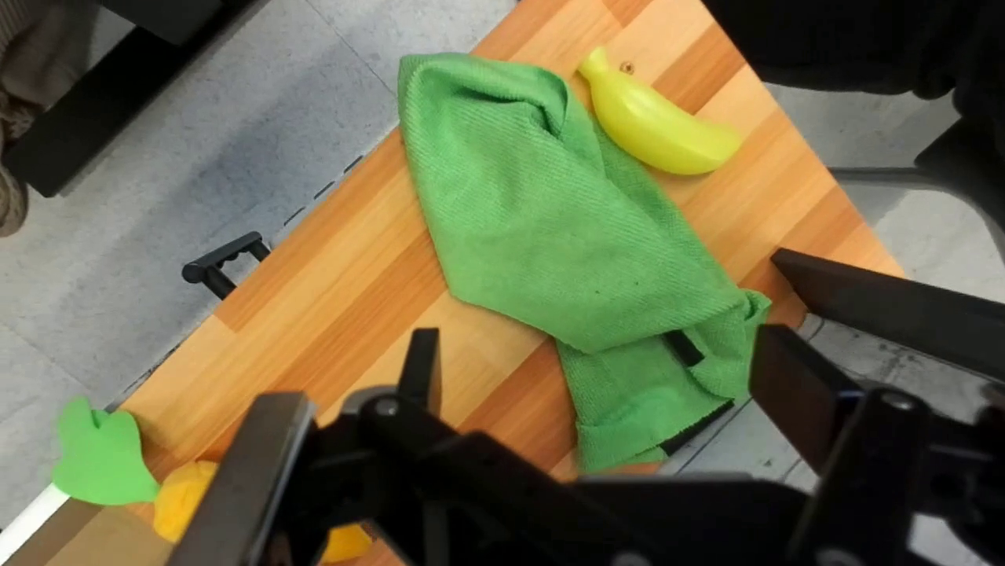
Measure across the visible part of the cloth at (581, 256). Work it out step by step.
Physical size ≈ 24.4 cm
Endpoints: (435, 54), (700, 421)
Size in the image = √((700 - 435)² + (421 - 54)²) = 453 px
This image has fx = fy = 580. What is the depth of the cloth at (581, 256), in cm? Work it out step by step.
Depth = focal length · physical size / size in the image = 580 · 24.4 / 453 = 31.2 cm
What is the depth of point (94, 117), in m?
0.729
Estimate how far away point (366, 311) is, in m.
0.301
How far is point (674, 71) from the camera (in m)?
0.305
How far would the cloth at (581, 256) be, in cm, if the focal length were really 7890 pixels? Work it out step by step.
Depth = focal length · physical size / size in the image = 7890 · 24.4 / 453 = 425.0 cm
